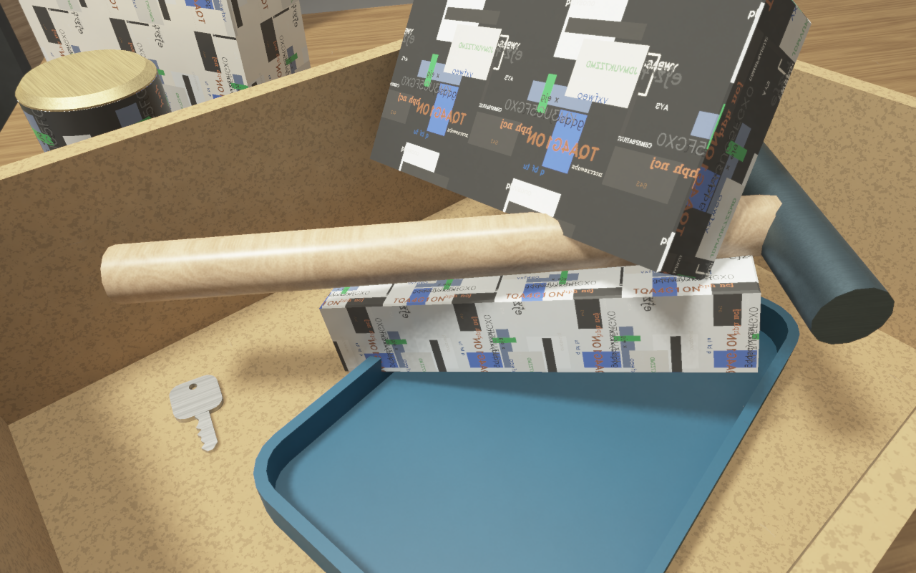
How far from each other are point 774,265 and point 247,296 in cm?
26.8

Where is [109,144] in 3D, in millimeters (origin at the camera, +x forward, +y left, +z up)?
(265, 148, 60)

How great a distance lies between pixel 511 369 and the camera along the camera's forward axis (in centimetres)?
28.6

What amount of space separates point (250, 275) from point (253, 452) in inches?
3.56

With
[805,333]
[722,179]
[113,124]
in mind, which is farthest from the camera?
[805,333]

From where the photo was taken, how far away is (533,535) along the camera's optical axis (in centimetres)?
25.4

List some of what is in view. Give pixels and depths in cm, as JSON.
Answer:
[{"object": "tray", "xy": [512, 465], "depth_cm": 27.8}, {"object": "hammer", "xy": [508, 248], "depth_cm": 24.5}]

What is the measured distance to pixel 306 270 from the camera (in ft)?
0.814

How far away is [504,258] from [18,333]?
0.221 meters

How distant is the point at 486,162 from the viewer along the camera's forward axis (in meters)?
0.276

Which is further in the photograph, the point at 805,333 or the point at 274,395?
the point at 805,333

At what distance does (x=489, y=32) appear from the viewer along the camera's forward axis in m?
0.280

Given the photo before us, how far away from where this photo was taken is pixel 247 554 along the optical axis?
0.253m

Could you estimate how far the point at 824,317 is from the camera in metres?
0.213

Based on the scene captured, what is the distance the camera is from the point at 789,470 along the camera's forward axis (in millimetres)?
278

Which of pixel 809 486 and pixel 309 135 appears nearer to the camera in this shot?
pixel 809 486

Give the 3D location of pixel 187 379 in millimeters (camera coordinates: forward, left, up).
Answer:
(320, 139, -48)

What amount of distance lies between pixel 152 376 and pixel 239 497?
9.2 cm
